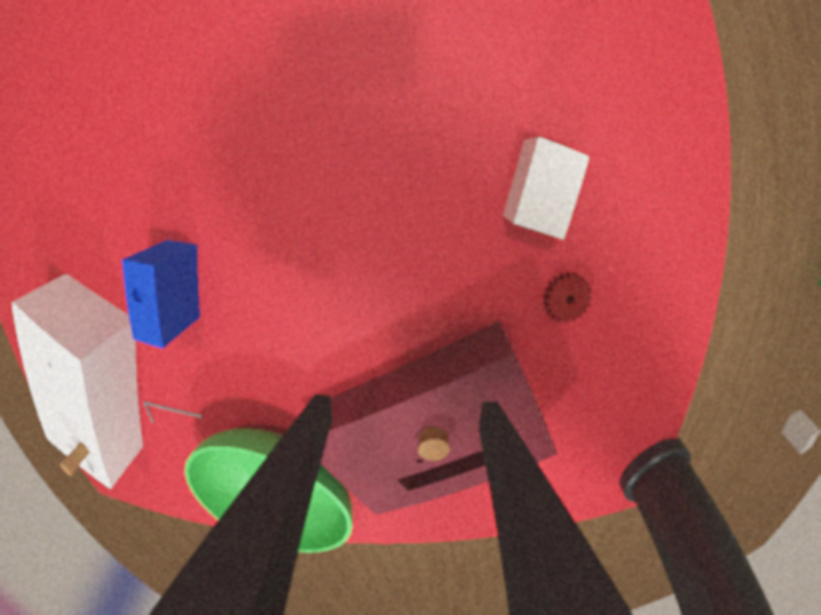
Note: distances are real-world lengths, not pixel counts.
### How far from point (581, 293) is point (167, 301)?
28 cm

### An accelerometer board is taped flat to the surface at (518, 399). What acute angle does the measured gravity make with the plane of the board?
90 degrees

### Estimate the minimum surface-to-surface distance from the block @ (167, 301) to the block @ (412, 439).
12 cm

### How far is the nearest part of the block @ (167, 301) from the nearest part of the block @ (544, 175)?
22 cm

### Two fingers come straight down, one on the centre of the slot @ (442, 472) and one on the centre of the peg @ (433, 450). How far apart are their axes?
4 cm

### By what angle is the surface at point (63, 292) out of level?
90 degrees

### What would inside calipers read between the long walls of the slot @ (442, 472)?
2 cm

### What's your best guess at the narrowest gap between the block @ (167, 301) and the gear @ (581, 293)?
25 cm

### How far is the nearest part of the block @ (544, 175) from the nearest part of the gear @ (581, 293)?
3 cm

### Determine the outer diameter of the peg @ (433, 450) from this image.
2 cm

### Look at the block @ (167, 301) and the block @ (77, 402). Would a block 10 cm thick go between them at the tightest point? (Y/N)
N

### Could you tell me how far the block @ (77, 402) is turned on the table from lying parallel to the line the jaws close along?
67 degrees

